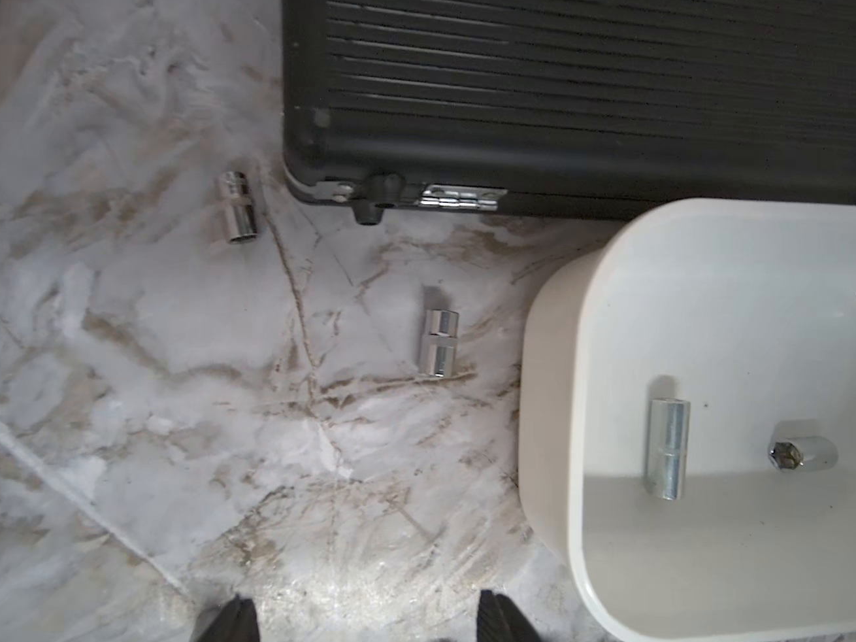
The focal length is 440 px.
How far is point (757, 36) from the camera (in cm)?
16.4
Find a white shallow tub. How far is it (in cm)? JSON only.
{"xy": [819, 319], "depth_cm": 24.8}
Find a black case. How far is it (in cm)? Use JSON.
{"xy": [589, 87], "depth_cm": 15.5}
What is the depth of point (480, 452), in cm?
22.6
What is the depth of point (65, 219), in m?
0.188
